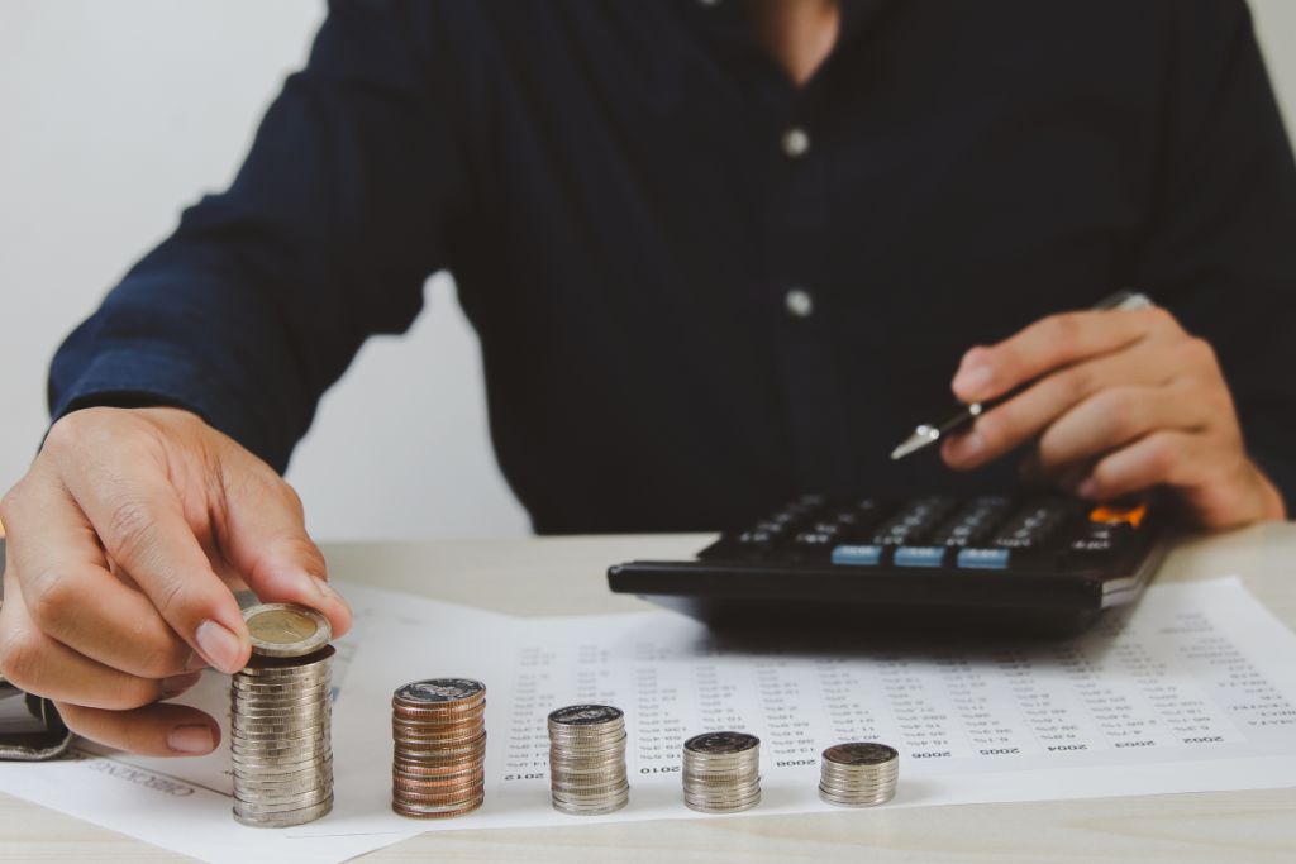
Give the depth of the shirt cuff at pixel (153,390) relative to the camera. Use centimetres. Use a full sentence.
The z-distance from the camera to the shirt cuff at pixel (153,390) is 66.4 centimetres.
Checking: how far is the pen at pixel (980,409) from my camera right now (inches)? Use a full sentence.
The z-distance from the camera to the pen at pixel (980,409) is 29.9 inches.
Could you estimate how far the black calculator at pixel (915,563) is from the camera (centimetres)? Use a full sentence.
The black calculator at pixel (915,563) appears at a camera distance of 63.5 centimetres.
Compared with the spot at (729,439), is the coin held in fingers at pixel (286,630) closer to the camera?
yes
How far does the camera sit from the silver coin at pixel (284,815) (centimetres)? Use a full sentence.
In camera coordinates, the silver coin at pixel (284,815) has a depth of 51.2 centimetres.
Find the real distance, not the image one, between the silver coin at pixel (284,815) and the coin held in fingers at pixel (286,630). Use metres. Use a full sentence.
The actual distance between the silver coin at pixel (284,815) and the coin held in fingers at pixel (286,630) is close to 0.047 metres.
